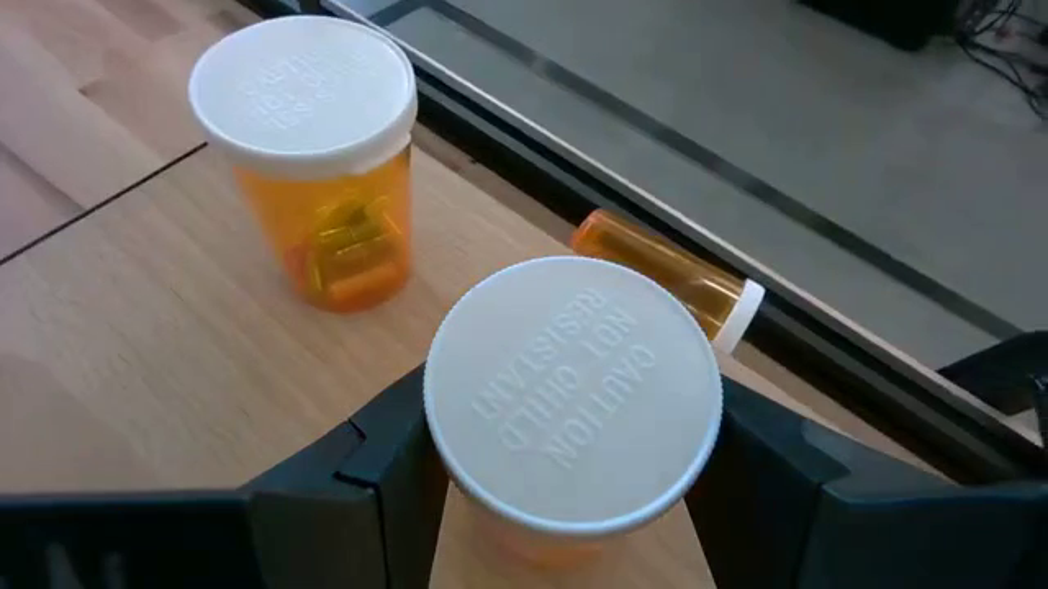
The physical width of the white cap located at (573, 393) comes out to 1.7 in.
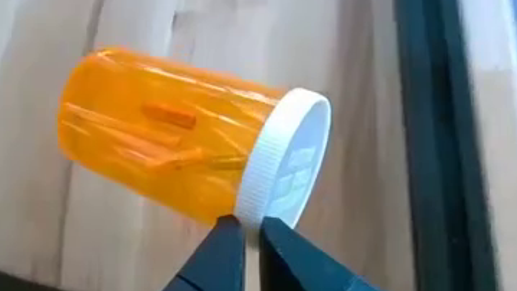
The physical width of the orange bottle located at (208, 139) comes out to 1.5 in.
